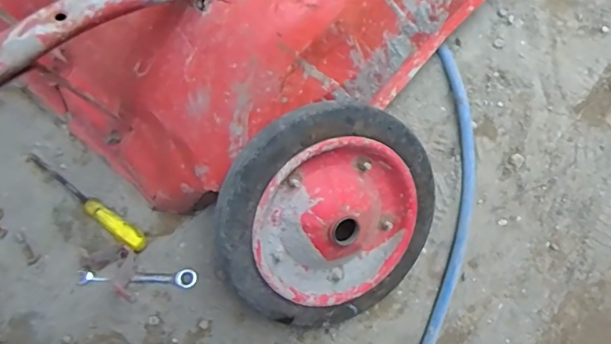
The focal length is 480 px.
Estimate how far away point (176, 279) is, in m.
0.680
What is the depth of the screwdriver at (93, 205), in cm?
69.9
